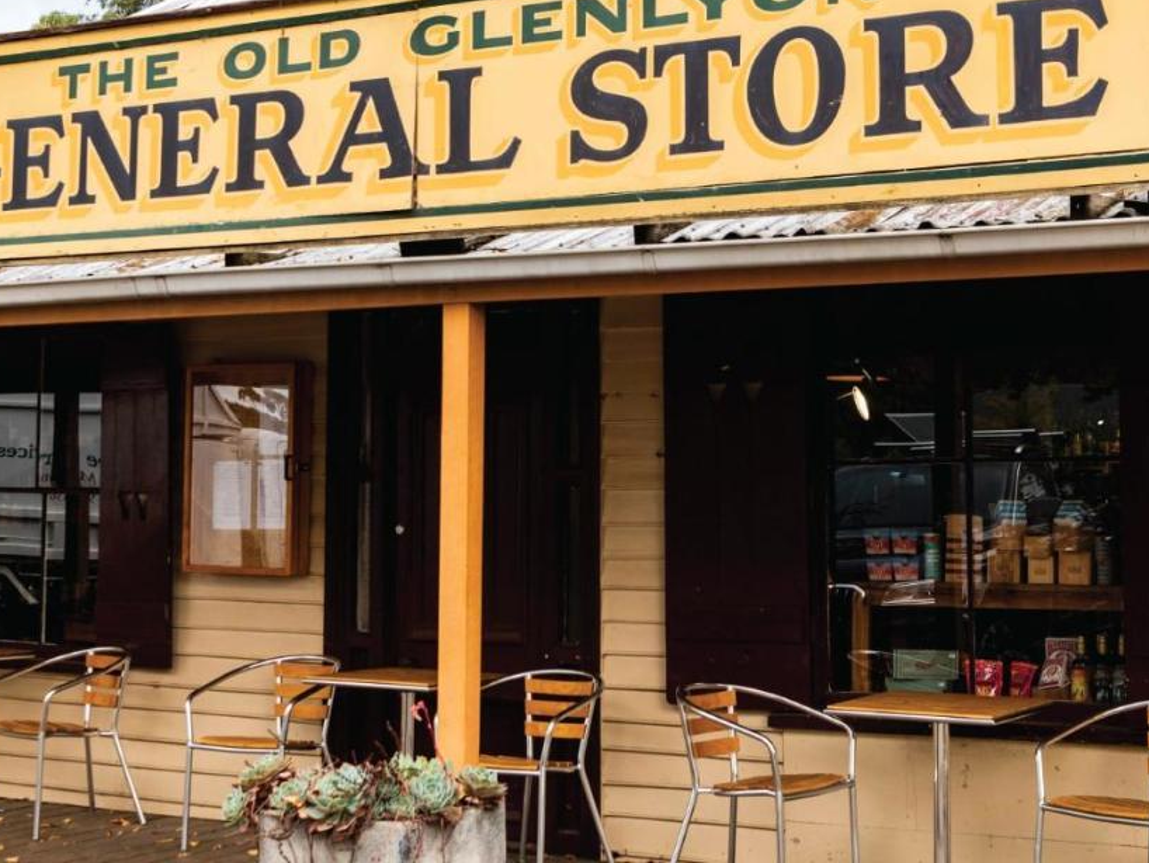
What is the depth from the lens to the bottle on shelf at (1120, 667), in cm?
772.3
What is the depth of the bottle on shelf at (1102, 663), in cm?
776.6
